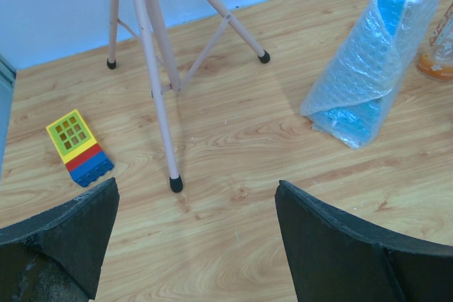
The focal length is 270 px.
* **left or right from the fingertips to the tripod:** left
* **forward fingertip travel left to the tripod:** 23 cm
